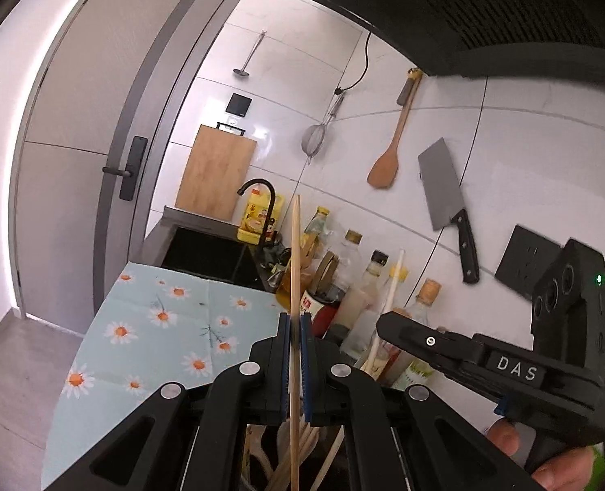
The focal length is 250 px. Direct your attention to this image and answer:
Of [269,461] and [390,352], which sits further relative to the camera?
[390,352]

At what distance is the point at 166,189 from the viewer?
36.78 inches

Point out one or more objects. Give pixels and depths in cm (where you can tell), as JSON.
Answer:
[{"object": "wooden chopstick", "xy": [295, 247]}, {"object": "daisy-print table", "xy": [149, 324], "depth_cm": 37.5}]

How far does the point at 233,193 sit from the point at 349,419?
1041mm

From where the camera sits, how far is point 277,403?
0.066 m

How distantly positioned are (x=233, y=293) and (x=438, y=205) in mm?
507

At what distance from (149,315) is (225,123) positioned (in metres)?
0.823

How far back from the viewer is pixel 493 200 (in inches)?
12.50

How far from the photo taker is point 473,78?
1.183ft

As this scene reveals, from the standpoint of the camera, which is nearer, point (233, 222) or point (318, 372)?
point (318, 372)

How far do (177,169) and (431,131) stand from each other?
3.036 feet

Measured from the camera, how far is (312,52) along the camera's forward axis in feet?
2.953

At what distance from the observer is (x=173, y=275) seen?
0.565 metres

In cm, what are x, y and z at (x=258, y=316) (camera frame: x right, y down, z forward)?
(-10.1, 16.4, 56.0)

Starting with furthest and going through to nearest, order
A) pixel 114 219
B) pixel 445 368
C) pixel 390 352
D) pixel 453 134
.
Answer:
pixel 114 219, pixel 453 134, pixel 390 352, pixel 445 368

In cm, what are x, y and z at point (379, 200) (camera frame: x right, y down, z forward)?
(18.7, -11.0, 58.9)

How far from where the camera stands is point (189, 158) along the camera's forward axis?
90.0cm

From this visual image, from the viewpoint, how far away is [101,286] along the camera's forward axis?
3.138 feet
